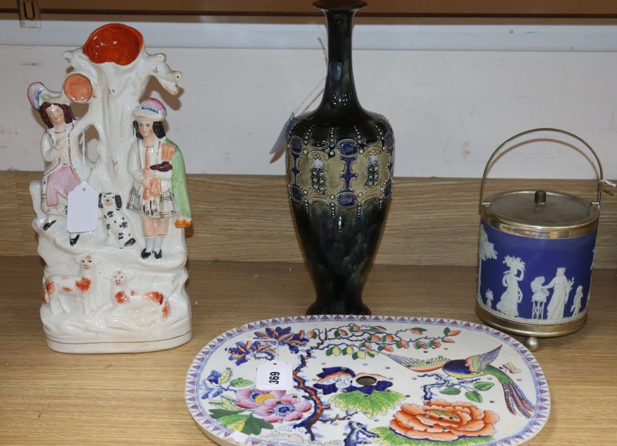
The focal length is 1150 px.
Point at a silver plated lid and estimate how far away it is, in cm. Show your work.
Location: (541, 214)
Edges: (482, 209), (598, 218)
Span in pixels = √((598 − 482)² + (218 − 209)²) = 116 px
Actual span ≈ 11.8 cm
Depth = focal length × actual span / span in pixels = 1150 × 11.8 / 116 = 117.0 cm
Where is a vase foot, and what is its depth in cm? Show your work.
Location: (338, 309)
Edges: (306, 309), (370, 309)
Span in pixels = 370 − 306 = 64 px
Actual span ≈ 6.8 cm
Depth = focal length × actual span / span in pixels = 1150 × 6.8 / 64 = 122.2 cm
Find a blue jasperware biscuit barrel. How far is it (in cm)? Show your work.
Location: (537, 260)
Edges: (529, 348), (546, 128)
Span in pixels = √((546 − 529)² + (348 − 128)²) = 221 px
Actual span ≈ 22.4 cm
Depth = focal length × actual span / span in pixels = 1150 × 22.4 / 221 = 116.6 cm
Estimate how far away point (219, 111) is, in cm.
132.9
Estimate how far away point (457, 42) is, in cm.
128.9
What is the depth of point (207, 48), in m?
1.30
